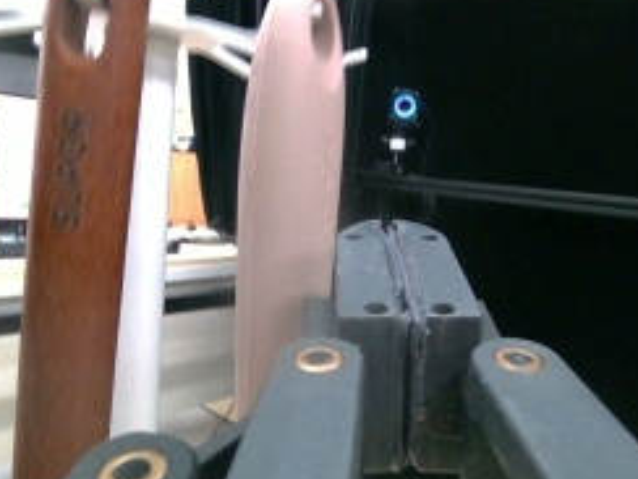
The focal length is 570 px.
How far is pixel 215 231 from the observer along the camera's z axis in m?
2.12

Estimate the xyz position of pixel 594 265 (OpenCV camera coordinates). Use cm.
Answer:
(56.6, 5.4, 114.8)

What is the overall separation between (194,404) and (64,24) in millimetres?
1817

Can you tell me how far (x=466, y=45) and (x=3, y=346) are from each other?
130.1 centimetres

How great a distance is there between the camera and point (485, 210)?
1.32 meters

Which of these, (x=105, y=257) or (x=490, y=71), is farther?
(x=490, y=71)

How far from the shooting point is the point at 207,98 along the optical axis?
6.987ft

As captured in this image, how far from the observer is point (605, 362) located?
1.14 metres

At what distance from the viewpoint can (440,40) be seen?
138.5 cm

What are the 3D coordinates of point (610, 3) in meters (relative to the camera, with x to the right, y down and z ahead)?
(0.581, -0.470, 1.104)

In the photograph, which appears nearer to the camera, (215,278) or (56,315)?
(56,315)

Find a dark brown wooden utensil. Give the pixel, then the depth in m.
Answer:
(87, 218), 0.105 m

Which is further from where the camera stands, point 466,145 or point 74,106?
point 466,145

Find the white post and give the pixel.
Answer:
(147, 247)

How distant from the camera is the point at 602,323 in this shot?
1.14 m

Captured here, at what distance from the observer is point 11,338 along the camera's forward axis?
1.35 m

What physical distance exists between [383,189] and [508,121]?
361mm

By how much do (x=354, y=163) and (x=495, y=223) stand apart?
0.40 meters

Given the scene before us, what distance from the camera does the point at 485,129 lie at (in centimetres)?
131.5
